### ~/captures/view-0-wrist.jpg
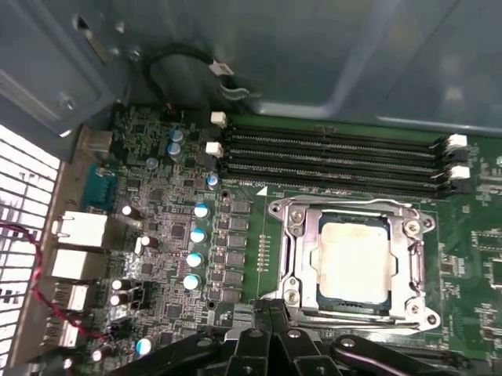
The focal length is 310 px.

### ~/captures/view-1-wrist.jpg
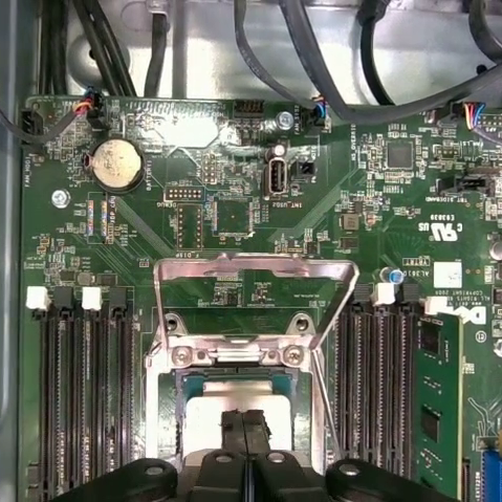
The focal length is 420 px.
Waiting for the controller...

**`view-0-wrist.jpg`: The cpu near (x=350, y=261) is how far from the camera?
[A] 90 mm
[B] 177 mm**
B

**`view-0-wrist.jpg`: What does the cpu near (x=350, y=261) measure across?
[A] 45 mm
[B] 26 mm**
A

